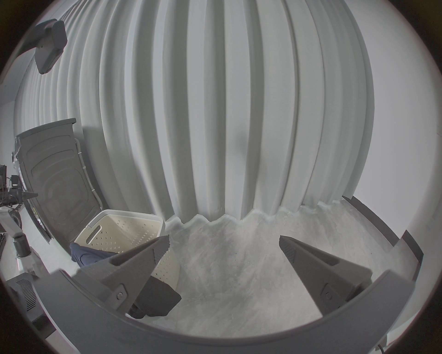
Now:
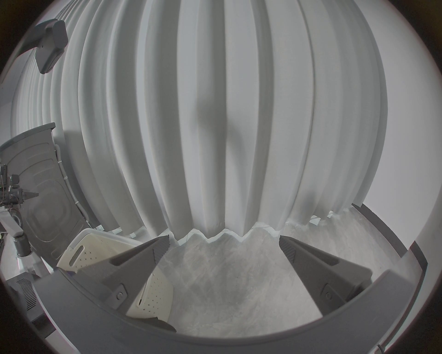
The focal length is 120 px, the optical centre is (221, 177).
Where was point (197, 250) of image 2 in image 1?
[201, 232]
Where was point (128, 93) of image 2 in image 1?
[146, 98]
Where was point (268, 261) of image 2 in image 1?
[262, 240]
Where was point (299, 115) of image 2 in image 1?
[284, 117]
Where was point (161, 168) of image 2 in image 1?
[174, 159]
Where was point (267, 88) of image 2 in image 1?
[258, 96]
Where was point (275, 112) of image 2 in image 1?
[265, 114]
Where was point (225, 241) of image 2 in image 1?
[225, 224]
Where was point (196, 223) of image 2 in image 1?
[201, 208]
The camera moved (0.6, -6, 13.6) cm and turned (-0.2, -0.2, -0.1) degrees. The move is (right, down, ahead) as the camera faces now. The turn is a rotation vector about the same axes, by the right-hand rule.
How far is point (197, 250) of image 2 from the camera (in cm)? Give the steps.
Same point in image 1: (201, 232)
Lens distortion: too large to triangulate
Depth ≈ 64.2 cm
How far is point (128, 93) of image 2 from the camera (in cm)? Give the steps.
Same point in image 1: (146, 98)
Lens distortion: too large to triangulate
Depth ≈ 36.9 cm
